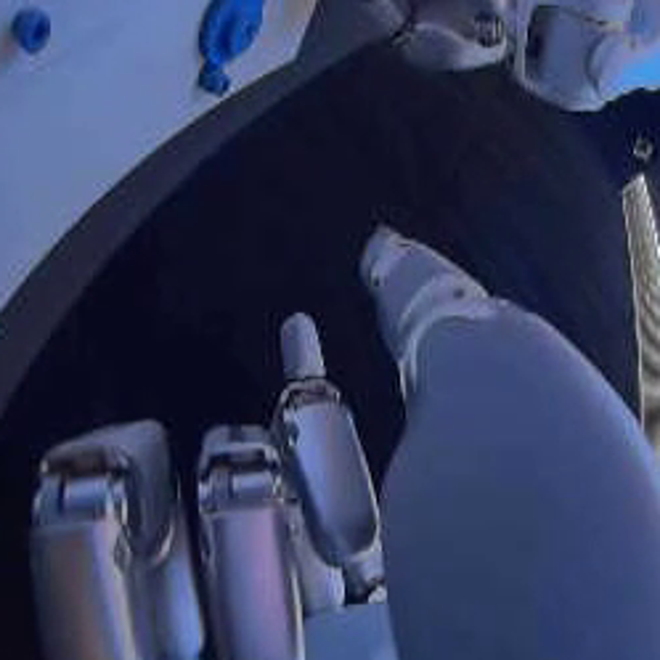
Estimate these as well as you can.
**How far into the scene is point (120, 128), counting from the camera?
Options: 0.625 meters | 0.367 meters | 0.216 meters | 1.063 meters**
0.216 meters

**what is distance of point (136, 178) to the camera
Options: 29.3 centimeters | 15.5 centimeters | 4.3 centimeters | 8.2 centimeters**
29.3 centimeters

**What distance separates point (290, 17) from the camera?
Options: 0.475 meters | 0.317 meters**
0.317 meters

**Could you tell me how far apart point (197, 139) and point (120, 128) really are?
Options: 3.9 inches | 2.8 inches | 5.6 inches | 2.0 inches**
5.6 inches

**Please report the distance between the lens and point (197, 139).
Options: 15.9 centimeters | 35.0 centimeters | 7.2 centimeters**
35.0 centimeters

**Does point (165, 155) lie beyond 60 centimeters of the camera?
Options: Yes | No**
No

